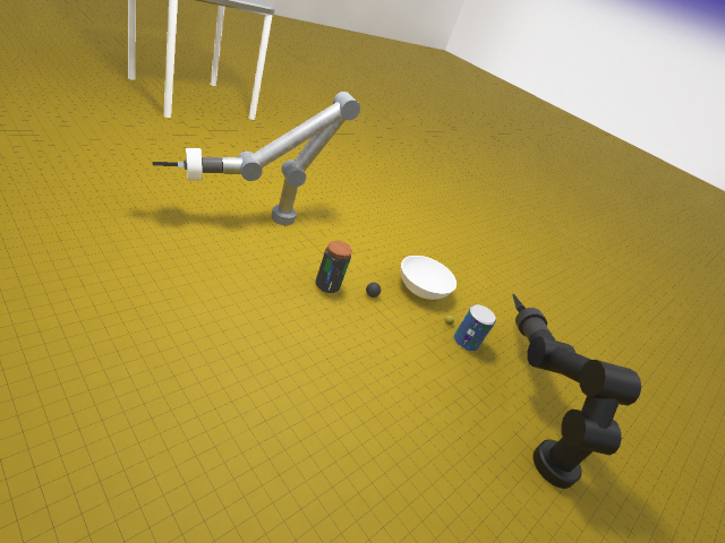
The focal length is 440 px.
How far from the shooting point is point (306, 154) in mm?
1283

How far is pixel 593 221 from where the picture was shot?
7.686 feet

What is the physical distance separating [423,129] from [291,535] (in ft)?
7.994

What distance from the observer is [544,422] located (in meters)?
1.069

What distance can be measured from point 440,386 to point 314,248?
22.15 inches

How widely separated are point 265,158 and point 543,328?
2.806 feet

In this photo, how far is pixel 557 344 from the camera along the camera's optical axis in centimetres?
103.3

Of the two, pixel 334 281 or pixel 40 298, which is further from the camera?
pixel 334 281

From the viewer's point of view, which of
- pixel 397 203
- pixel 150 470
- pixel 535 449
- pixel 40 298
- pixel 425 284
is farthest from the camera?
pixel 397 203

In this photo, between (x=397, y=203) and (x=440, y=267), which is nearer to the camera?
(x=440, y=267)

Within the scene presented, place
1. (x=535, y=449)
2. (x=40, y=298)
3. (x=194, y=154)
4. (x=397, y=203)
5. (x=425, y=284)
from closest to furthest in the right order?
(x=40, y=298)
(x=535, y=449)
(x=194, y=154)
(x=425, y=284)
(x=397, y=203)

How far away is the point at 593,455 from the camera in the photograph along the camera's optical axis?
1034mm

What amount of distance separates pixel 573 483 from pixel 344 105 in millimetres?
1070

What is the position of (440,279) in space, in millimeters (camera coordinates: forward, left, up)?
(1379, -243, -27)

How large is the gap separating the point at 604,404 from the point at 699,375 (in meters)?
0.889

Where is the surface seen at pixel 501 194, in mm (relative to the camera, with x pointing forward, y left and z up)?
(2235, -705, 394)

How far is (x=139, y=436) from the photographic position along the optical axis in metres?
0.750

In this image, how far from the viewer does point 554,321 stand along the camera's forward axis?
4.726 ft

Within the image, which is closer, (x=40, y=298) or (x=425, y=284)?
(x=40, y=298)

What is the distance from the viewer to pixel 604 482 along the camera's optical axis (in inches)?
38.61

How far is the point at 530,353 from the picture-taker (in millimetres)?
1066

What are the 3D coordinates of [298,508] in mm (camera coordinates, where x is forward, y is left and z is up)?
(737, 107, -397)

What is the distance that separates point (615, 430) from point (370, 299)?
64.6 centimetres
